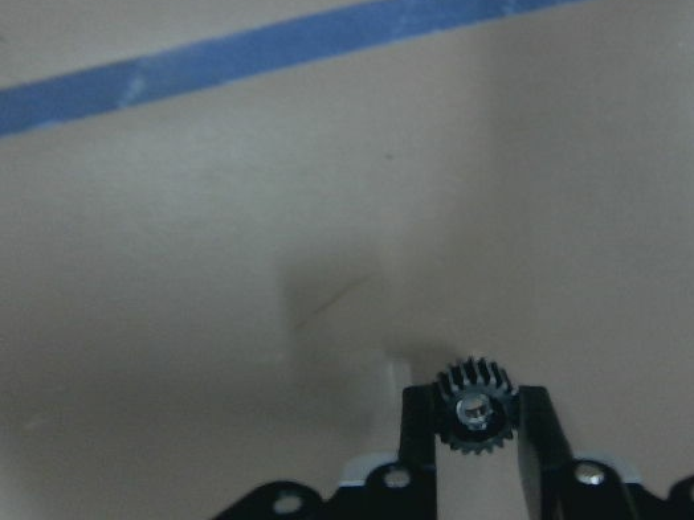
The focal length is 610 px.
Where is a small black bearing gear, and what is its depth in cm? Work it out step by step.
Position in the image: (478, 417)
Edges: (473, 358), (481, 452)
Span in pixels = √((481 - 473)² + (452 - 358)²) = 94 px
Real span ≈ 2.2 cm
Depth = focal length · real span / span in pixels = 610 · 2.2 / 94 = 14.3 cm
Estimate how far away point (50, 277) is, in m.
0.145
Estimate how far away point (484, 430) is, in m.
0.149
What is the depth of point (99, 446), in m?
0.157
